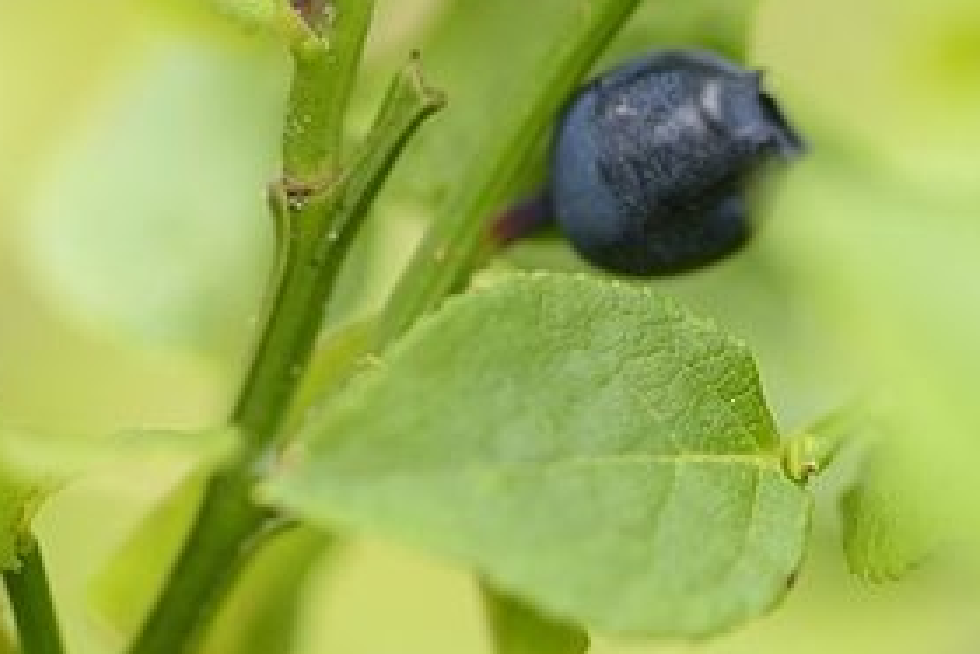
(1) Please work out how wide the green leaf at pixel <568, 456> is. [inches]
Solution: ~0.4 inches.
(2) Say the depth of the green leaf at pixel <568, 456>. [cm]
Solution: ~12.0 centimeters.
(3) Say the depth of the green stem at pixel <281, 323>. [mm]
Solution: ~132 millimeters.
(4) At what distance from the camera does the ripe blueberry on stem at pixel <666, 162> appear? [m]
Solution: ~0.138 meters.
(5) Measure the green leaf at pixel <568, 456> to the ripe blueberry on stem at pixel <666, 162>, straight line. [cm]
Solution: ~2.0 centimeters.
